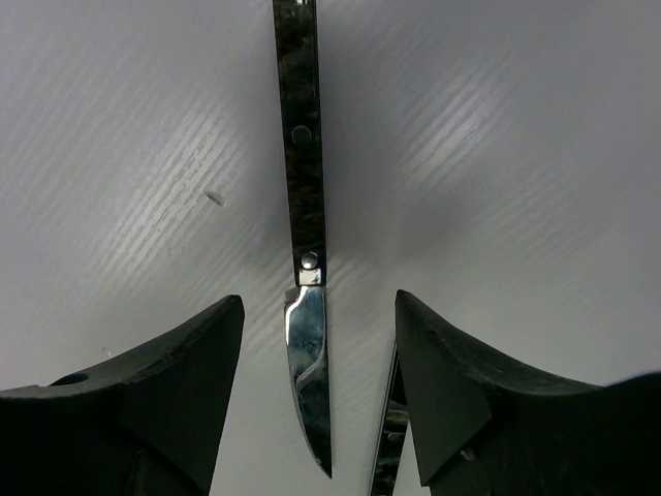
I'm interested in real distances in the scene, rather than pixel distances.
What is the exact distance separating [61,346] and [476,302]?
18.4 cm

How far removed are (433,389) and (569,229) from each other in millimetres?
107

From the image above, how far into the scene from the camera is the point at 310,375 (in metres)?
0.182

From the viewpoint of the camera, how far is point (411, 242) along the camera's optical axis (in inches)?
6.40

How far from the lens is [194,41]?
0.425 ft

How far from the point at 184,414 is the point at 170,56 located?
0.109 m

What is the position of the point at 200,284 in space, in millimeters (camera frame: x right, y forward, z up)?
(-54, 169, -14)

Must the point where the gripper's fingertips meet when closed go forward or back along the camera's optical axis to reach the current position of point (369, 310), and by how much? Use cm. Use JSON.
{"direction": "forward", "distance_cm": 2.7}

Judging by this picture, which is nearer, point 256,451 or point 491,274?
point 491,274

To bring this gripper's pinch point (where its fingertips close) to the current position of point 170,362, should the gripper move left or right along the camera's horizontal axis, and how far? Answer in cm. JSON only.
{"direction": "left", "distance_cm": 2.9}

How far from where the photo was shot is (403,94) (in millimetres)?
138

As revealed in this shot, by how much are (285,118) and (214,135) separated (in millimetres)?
28

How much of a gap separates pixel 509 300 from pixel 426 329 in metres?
0.089

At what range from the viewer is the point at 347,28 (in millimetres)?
129

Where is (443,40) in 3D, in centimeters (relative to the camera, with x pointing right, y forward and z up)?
(3.6, 13.2, 6.8)

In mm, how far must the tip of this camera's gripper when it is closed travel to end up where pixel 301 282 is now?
14

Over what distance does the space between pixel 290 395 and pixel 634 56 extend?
7.55 inches

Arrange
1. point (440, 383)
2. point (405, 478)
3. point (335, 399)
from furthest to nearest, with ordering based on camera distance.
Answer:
point (405, 478) → point (335, 399) → point (440, 383)

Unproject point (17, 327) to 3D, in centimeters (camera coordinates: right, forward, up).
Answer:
(-13.7, 17.5, -3.3)

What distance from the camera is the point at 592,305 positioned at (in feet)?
0.588

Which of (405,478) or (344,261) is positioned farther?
(405,478)

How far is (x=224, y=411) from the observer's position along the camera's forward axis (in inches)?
4.86

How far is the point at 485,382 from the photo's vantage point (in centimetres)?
6.8

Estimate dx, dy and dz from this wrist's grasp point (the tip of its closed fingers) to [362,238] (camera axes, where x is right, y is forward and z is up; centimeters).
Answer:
(1.7, 1.2, 2.4)

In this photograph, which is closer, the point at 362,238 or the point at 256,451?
the point at 362,238

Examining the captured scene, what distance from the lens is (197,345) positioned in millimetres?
99

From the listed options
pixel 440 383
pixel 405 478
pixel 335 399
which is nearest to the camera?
pixel 440 383
